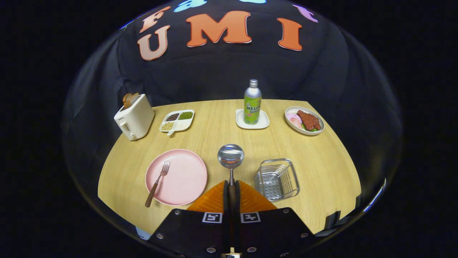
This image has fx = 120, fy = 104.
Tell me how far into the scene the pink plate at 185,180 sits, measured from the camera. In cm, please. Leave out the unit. 28.4
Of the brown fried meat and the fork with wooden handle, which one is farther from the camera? brown fried meat
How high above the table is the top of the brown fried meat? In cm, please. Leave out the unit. 4.5
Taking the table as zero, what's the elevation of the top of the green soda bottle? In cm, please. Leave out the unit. 18.8
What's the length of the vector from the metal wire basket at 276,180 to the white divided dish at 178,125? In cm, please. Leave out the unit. 42.6
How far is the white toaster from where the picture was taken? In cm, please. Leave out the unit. 35.6
